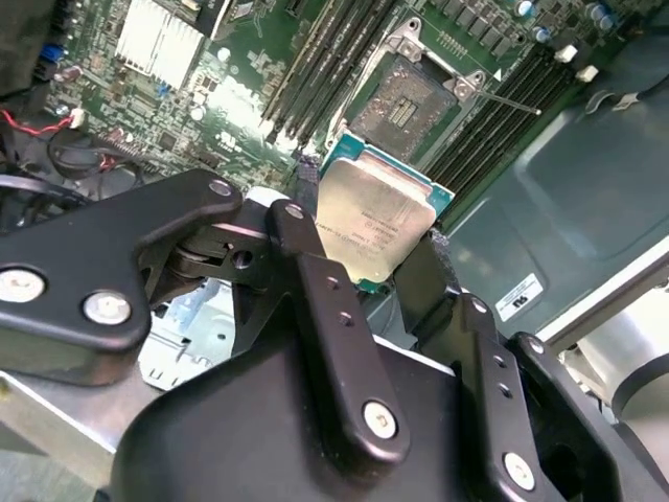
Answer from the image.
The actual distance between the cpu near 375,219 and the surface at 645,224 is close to 137 mm.
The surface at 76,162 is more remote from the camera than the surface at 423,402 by 231 mm.
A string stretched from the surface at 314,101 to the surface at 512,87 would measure 134 mm.
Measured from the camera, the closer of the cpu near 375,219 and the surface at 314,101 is the cpu near 375,219.
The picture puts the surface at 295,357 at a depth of 73 mm.
